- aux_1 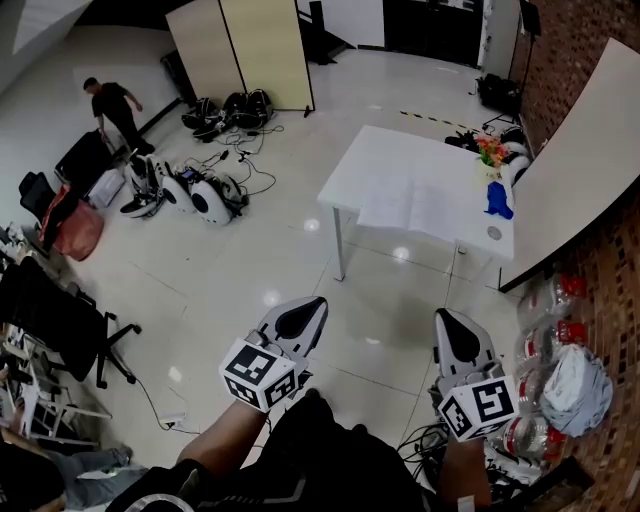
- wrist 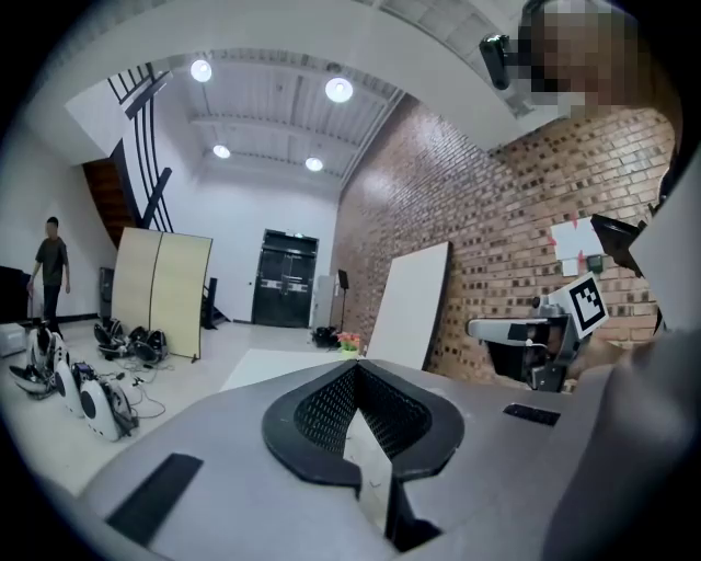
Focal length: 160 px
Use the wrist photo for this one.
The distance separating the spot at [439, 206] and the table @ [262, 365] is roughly 2.04 m.
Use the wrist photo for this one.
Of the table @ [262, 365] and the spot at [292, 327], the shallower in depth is the table @ [262, 365].
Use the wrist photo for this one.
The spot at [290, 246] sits 5.54 m from the camera.
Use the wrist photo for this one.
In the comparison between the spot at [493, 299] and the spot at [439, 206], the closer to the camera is the spot at [493, 299].
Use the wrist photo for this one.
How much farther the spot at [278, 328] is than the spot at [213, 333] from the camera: 1.83 m.
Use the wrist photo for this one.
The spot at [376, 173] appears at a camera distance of 3.17 m.
